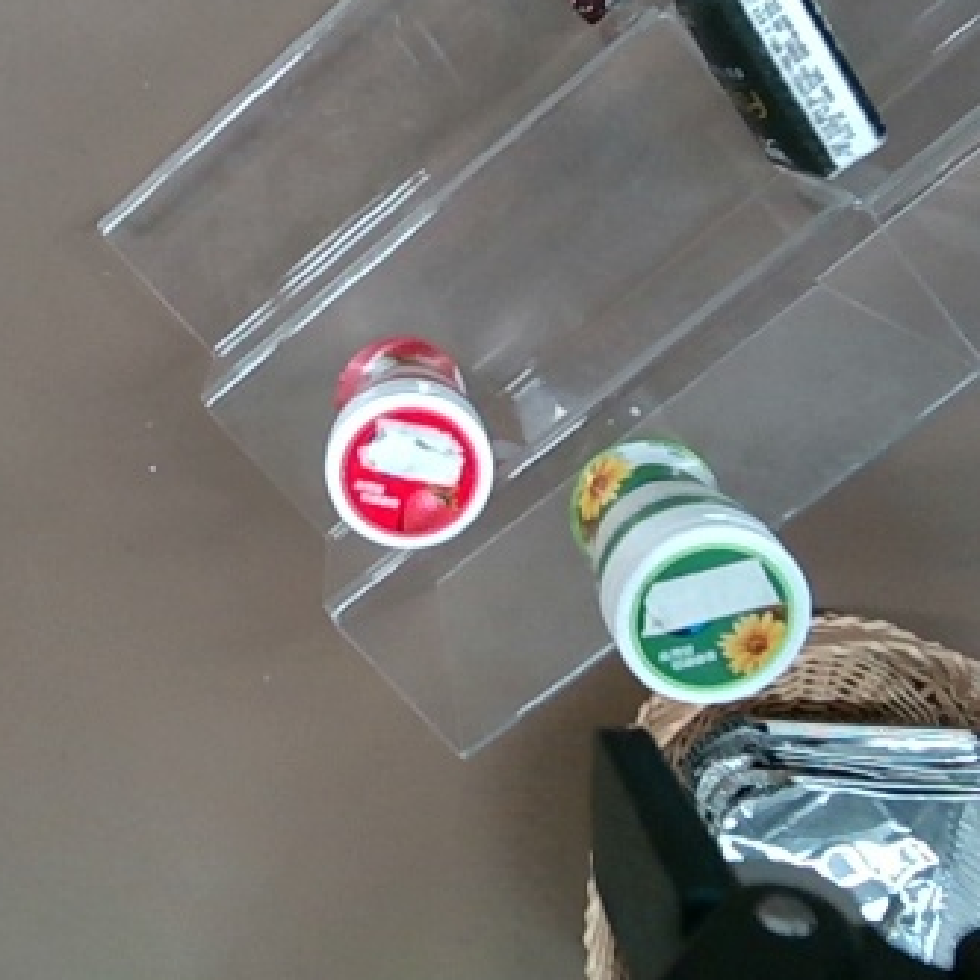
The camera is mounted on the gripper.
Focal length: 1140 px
To get the green gum seen at (695, 582) closer to the gripper, should someone slide it right or left in the camera image? -> Left.
Once the photo is flipped left to right, which side of the frame holds the green gum seen at (695, 582), right or left? -> Left.
